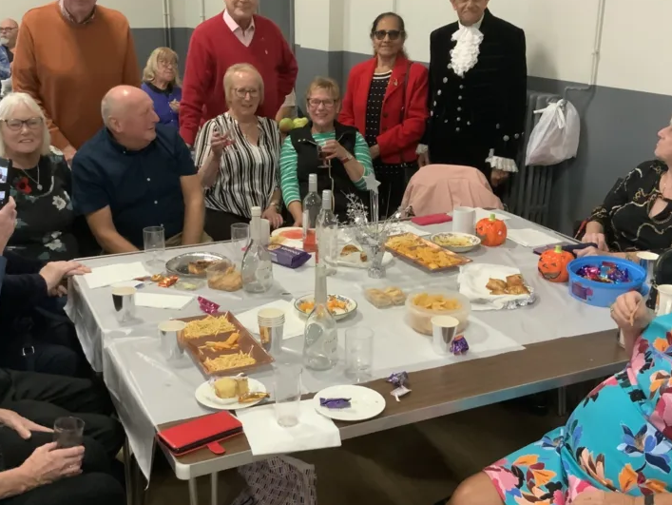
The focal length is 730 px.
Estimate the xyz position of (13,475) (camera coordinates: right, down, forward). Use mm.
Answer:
(-673, 466, 1507)

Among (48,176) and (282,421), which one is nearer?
(282,421)

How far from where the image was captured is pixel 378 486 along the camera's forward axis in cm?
246

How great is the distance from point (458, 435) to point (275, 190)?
1.32 metres

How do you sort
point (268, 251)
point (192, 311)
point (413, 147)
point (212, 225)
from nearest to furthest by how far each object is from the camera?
point (192, 311), point (268, 251), point (212, 225), point (413, 147)

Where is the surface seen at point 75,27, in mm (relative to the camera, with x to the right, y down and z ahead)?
(-1163, -1005, 3208)

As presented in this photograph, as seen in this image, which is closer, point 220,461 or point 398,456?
point 220,461

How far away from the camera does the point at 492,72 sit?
3.64 m

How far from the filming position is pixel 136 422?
1.61 meters

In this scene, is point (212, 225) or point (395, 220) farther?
point (212, 225)

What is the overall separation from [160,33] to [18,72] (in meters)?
5.49

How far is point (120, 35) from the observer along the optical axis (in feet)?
10.9

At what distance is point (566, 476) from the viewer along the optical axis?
1633 millimetres

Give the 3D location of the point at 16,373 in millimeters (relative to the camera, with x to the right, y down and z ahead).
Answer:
(-959, 363, 2165)

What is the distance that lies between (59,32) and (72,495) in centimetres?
230

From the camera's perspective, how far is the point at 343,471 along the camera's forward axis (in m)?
2.53

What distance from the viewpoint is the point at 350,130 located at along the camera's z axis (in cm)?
335

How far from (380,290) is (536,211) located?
6.88 feet

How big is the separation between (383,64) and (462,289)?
2.12 metres

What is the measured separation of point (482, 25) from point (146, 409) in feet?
9.15

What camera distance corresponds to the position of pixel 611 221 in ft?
9.26

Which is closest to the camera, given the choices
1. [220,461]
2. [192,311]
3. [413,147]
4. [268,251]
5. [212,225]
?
[220,461]

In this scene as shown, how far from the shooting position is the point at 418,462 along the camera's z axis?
260 centimetres
